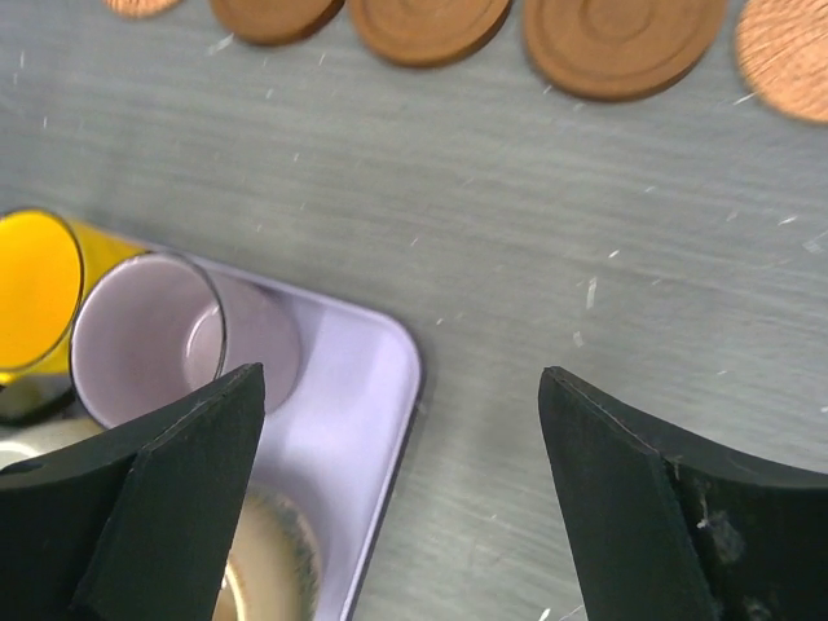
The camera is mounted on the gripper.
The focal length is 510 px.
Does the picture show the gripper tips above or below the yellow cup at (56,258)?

below

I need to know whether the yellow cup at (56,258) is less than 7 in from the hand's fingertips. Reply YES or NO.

NO

